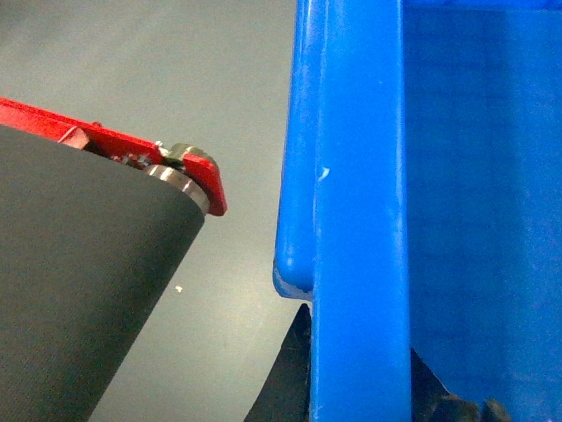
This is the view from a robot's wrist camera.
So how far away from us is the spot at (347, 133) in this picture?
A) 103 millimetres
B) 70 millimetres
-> B) 70 millimetres
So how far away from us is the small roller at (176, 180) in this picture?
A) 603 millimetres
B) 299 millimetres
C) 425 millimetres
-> C) 425 millimetres
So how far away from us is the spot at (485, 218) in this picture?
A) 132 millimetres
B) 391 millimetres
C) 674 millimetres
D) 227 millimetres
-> D) 227 millimetres
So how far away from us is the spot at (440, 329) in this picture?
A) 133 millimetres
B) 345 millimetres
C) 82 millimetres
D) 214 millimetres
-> D) 214 millimetres
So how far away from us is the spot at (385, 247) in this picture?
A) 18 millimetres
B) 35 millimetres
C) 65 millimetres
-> C) 65 millimetres
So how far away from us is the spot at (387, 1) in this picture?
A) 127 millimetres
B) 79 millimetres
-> B) 79 millimetres
